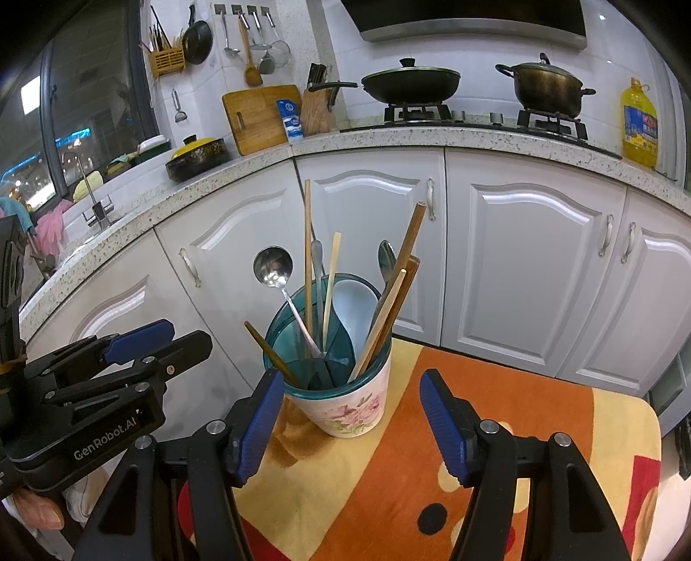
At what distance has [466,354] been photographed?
0.852m

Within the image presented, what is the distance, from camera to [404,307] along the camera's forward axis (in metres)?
0.880

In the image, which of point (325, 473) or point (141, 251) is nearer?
point (325, 473)

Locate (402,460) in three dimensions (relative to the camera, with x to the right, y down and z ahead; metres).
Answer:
(0.058, 0.162, 0.243)

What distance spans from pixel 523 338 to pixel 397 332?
45.1 cm

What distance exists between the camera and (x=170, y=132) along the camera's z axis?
75.2cm

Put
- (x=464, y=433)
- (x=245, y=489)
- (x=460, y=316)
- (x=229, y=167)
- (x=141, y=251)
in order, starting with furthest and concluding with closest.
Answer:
(x=460, y=316) > (x=229, y=167) > (x=141, y=251) > (x=245, y=489) > (x=464, y=433)

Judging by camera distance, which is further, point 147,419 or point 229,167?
point 229,167

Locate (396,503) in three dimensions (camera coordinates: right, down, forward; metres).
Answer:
(0.048, 0.194, 0.208)

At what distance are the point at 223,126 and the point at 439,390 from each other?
1157 millimetres

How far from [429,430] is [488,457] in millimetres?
228

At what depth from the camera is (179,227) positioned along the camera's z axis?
19.19 inches

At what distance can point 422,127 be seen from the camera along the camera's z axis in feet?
1.624

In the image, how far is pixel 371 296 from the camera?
0.243 meters

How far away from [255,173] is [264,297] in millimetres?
363

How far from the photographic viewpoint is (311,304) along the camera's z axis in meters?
0.271

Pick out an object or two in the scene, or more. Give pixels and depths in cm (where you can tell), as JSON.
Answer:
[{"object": "teal divided insert", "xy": [344, 360], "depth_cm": 27.8}, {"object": "oil bottle", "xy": [639, 125]}, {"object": "wok", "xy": [410, 84], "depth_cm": 54.6}, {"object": "sink tap", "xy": [97, 205]}, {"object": "pot", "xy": [546, 88]}, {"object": "pale blue ladle", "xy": [354, 302], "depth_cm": 25.9}]

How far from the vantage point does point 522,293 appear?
23.47 inches
